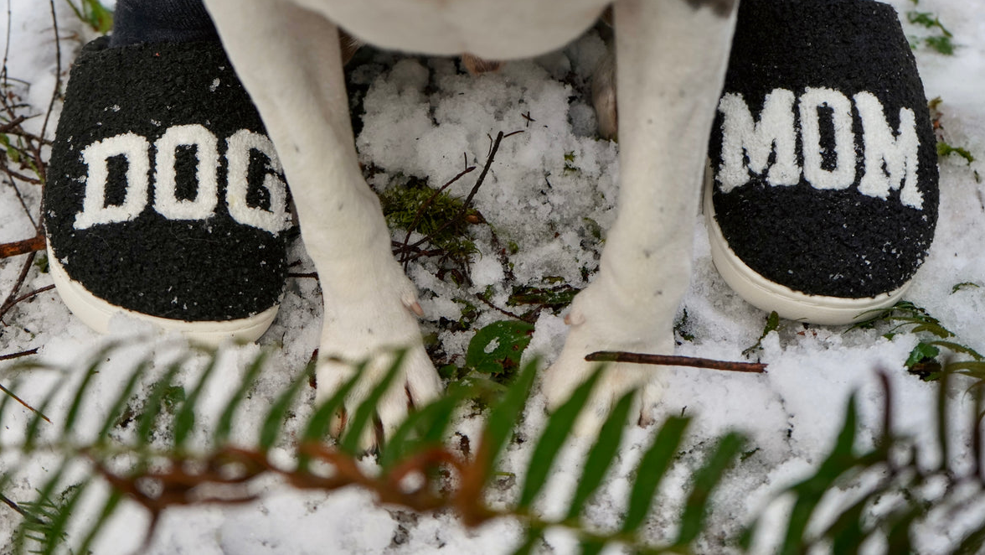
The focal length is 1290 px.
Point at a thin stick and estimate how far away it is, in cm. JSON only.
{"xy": [676, 362], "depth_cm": 54.8}
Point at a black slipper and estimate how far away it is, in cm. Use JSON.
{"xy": [822, 160], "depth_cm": 60.8}
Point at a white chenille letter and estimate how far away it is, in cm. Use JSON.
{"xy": [889, 153], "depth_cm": 61.1}
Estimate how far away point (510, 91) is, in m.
0.689
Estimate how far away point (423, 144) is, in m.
0.670
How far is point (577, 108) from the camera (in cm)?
68.7
